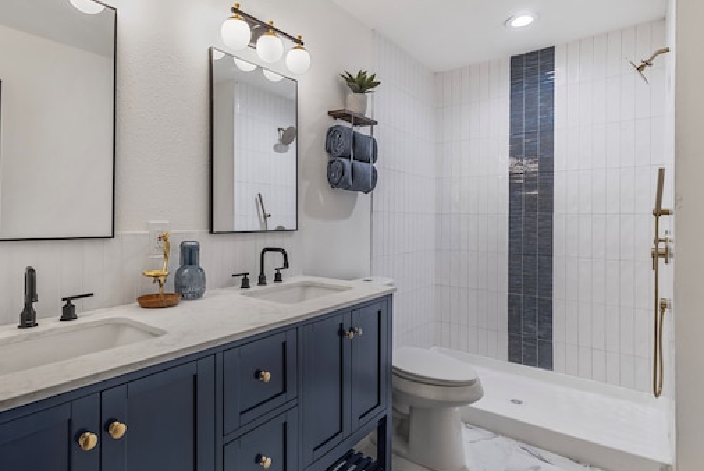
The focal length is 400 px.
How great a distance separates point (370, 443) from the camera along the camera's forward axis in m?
2.18

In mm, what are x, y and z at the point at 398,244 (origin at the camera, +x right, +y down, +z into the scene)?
(321, 61, 2872)

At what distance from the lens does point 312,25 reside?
2090 millimetres

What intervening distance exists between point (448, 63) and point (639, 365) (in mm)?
2437

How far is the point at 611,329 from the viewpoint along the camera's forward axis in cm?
273

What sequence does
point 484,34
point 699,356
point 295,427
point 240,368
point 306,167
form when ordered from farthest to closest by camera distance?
point 484,34, point 306,167, point 699,356, point 295,427, point 240,368

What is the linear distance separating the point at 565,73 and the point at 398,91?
1138 mm

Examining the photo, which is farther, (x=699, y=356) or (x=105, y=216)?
(x=699, y=356)

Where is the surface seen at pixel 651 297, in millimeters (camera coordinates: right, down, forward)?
(1843, 379, 2620)

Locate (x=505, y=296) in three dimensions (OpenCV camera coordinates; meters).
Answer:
(1.14, 0.45, 3.10)

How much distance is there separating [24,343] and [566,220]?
300cm

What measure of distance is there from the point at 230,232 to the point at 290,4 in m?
1.18

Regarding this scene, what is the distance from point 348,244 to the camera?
234 cm

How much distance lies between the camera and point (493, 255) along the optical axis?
3.15 metres

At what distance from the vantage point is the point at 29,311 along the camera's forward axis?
3.37 ft

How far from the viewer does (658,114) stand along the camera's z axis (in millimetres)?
2543

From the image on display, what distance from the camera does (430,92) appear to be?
331cm

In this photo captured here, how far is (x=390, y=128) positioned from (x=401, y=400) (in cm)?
171

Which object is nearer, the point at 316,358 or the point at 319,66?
the point at 316,358

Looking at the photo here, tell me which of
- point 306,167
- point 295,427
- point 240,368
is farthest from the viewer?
point 306,167

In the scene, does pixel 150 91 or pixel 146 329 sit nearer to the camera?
pixel 146 329

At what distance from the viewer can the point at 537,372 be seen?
2.94 m

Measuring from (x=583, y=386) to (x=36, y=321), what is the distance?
3053 millimetres
